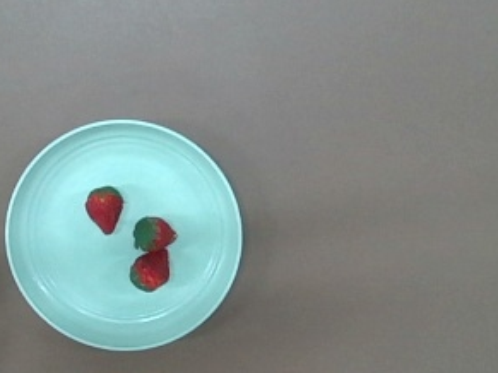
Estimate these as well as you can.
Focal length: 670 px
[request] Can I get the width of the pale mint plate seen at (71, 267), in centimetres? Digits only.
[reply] 20
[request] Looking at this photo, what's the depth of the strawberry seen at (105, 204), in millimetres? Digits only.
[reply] 541
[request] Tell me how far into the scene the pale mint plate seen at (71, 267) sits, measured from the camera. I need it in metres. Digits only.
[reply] 0.58
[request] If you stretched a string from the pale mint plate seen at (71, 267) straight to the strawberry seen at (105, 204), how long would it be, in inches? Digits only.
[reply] 3
